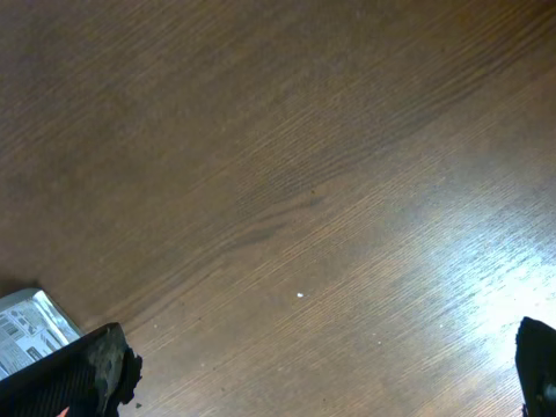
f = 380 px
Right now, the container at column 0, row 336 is 27.2 centimeters from the gripper tips.
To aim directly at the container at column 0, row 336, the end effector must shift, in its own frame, down.
